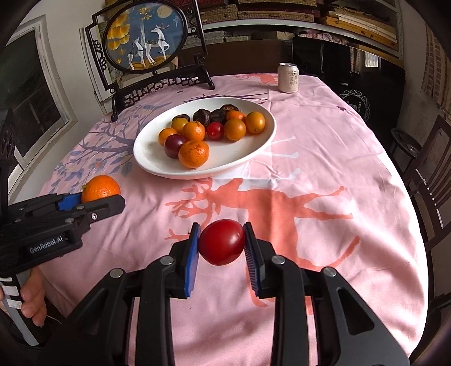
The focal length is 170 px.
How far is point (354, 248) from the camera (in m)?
0.138
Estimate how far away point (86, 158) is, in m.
0.365
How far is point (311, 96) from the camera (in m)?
0.402
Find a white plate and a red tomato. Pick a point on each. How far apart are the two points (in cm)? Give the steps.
White plate: pixel (227, 155), depth ≈ 26.5 cm
Red tomato: pixel (221, 240), depth ≈ 10.0 cm
Gap across the image ≈ 7.8 cm
Depth gap = 26.5 − 10.0 = 16.5 cm
Distance = √(gap across the image² + depth gap²) = √(7.8² + 16.5²) = 18.3 cm
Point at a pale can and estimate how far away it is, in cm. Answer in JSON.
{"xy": [287, 71], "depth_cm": 39.2}
